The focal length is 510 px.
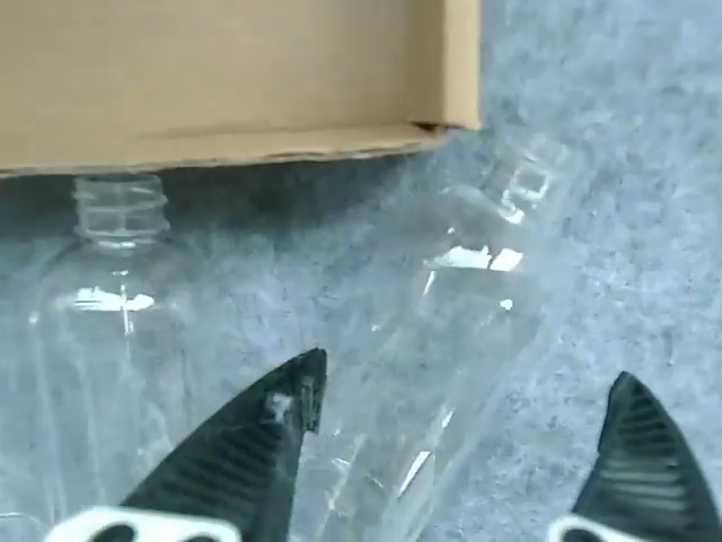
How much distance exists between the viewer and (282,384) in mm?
106

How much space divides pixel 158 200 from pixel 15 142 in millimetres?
51

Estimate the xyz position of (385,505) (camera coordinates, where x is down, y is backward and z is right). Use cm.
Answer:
(7.4, -16.1, 0.4)

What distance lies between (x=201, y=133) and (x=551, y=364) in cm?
11.3

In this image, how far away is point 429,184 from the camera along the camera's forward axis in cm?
13.1

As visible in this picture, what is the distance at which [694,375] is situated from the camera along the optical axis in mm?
141

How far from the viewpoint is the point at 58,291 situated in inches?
5.86

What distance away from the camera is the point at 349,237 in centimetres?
13.7

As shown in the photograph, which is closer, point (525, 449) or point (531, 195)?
point (531, 195)

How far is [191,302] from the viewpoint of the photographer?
0.146 metres

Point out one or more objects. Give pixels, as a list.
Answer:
- clear uncapped bottle (474,328)

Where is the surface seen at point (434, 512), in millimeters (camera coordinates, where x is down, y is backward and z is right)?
(76, -161, 19)

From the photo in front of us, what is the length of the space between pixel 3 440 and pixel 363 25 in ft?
0.560

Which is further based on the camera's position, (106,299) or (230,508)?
(106,299)

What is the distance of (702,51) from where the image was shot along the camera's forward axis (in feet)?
0.386

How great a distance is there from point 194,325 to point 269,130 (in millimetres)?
61

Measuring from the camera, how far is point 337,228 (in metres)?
0.137
